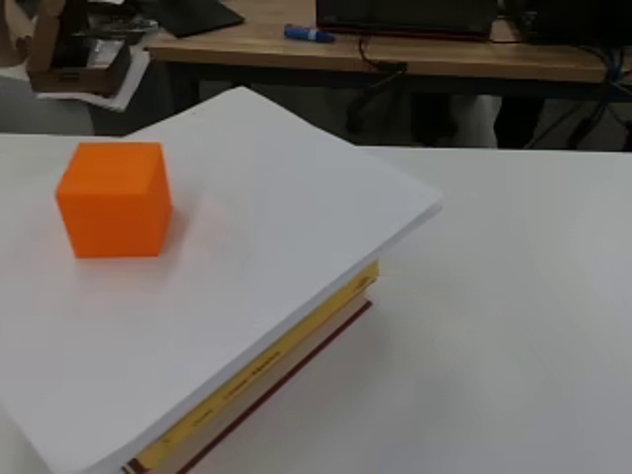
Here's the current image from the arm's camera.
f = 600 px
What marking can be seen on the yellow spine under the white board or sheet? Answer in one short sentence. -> It has small dark lettering that is too blurry to read clearly.
Report the depth value at the sheet near 247,267. Measure in cm. Say it as you would aloud. -> Thirty-four centimetres
Let me check the distance from the sheet near 247,267 to the point at 569,76. Measure in cm. Say it as you would aloud. -> One hundred four centimetres
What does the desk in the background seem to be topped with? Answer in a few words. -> Wood, or a wood-look surface
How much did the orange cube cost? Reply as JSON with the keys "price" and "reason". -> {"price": null, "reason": "The photo doesn't show what the cube cost, so I can't tell."}
